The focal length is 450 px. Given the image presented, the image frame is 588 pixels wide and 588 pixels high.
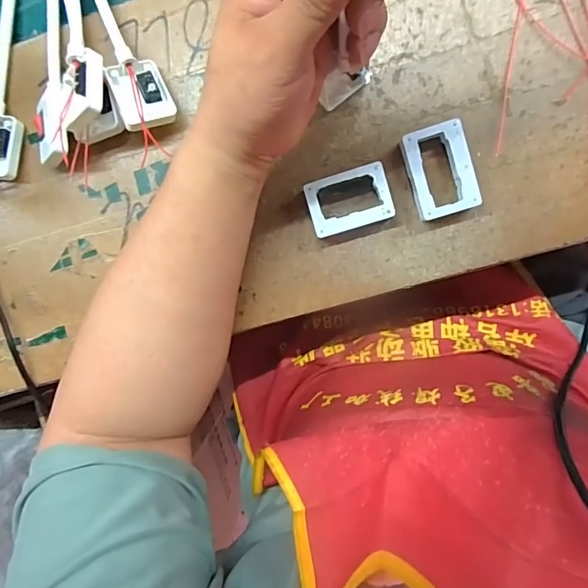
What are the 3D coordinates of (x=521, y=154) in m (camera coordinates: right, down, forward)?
(0.158, -0.098, 0.315)

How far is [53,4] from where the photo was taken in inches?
12.68

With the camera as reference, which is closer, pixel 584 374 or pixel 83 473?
pixel 83 473

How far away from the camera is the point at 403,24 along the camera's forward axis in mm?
311

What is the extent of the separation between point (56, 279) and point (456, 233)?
12.18 inches

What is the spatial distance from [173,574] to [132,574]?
0.072 feet

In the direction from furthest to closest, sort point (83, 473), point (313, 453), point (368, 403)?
point (368, 403) → point (313, 453) → point (83, 473)

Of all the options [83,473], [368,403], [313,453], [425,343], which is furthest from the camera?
[425,343]

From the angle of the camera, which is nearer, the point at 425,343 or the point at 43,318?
the point at 43,318

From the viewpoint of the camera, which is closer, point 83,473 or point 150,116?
point 83,473

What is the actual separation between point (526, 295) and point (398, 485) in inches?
10.68

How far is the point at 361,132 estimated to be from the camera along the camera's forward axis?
0.320m

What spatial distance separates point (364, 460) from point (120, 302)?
0.571 feet

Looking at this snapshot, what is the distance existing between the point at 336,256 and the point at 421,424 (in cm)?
13.1

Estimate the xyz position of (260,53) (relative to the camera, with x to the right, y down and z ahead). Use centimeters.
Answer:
(-1.6, -11.2, 20.5)

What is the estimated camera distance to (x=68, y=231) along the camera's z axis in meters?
0.349

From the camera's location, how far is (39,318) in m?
0.359

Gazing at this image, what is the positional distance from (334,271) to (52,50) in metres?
0.266

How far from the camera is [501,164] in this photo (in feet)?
1.033

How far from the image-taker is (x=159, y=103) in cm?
32.0

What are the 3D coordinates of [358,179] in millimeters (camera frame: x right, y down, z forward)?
(45, -80, 312)

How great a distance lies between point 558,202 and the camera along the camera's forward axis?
31.5 centimetres

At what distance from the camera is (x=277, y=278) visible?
1.108 feet
